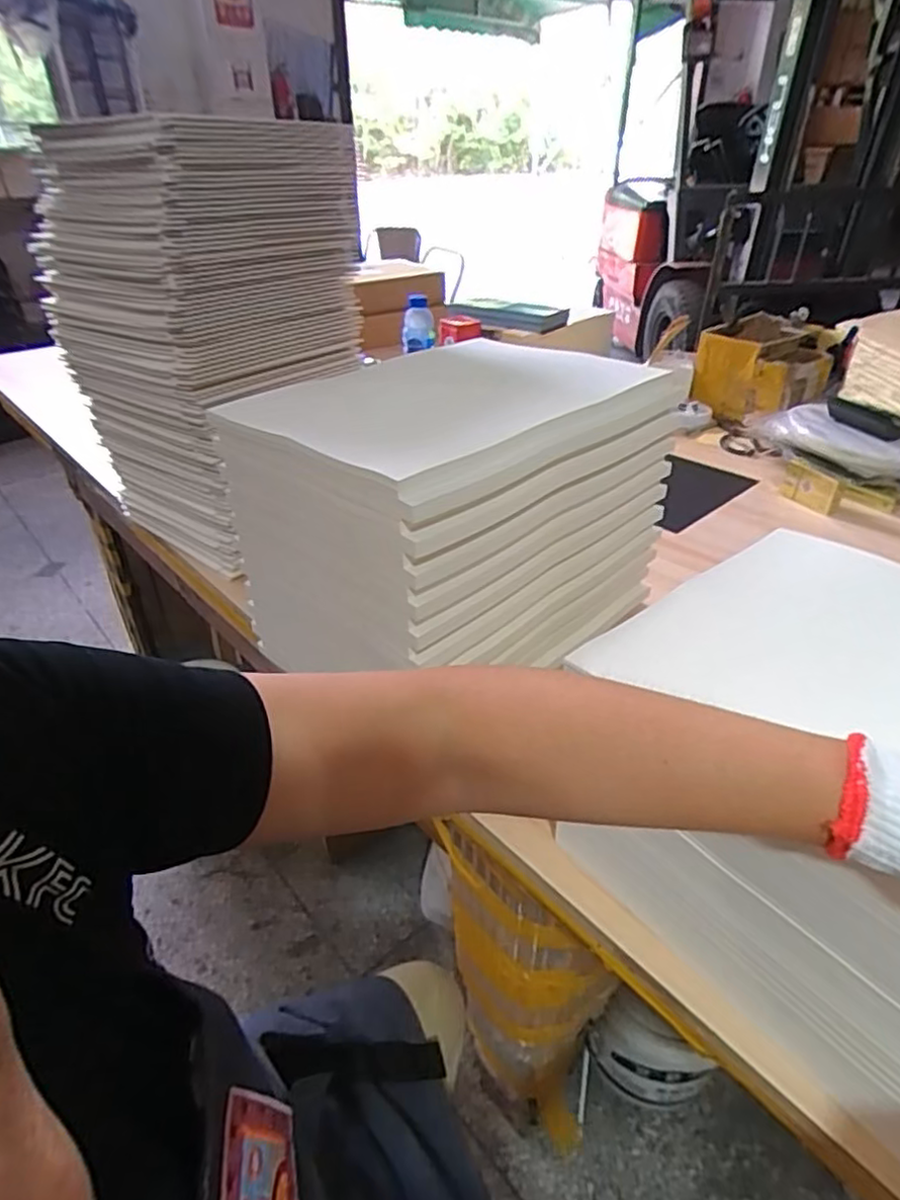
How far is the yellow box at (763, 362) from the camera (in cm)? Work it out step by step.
Endpoints: (689, 389), (837, 343)
Real span ≈ 30.4 cm
Span in the image = √((837 - 689)² + (389 - 343)²) = 155 px
Focal length ≈ 660 px
Distance = focal length × real span / span in the image = 660 × 30.4 / 155 = 129.4 cm
